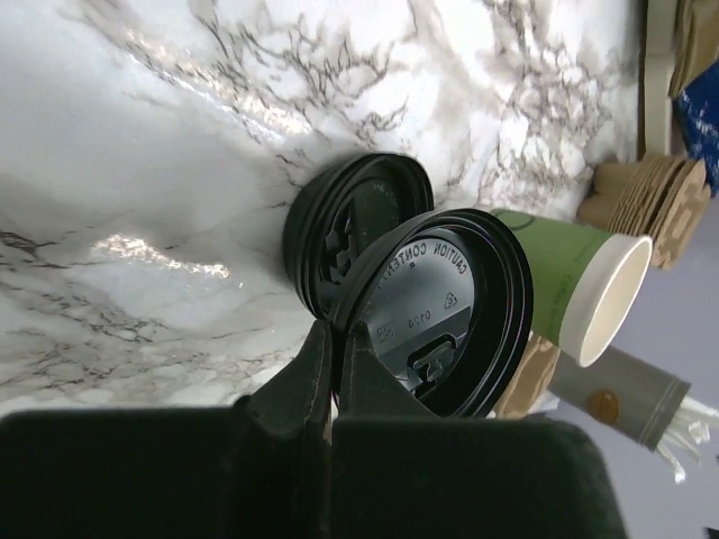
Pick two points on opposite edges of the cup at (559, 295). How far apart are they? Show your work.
Real size ≈ 7.6 cm
Endpoints: (551, 341), (573, 223)
Size in pixels = √((573 - 551)² + (341 - 223)²) = 120 px
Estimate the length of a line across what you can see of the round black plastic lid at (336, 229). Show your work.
Real size ≈ 8.3 cm
Endpoints: (289, 279), (408, 156)
Size in pixels = √((408 - 289)² + (279 - 156)²) = 171 px
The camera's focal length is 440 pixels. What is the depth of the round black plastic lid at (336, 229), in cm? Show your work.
Depth = focal length · real size / size in pixels = 440 · 8.3 / 171 = 21.4 cm
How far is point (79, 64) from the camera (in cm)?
13.2
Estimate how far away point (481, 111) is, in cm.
28.3
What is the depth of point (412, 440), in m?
0.032
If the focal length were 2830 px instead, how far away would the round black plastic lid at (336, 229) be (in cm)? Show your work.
Depth = focal length · real size / size in pixels = 2830 · 8.3 / 171 = 137.4 cm
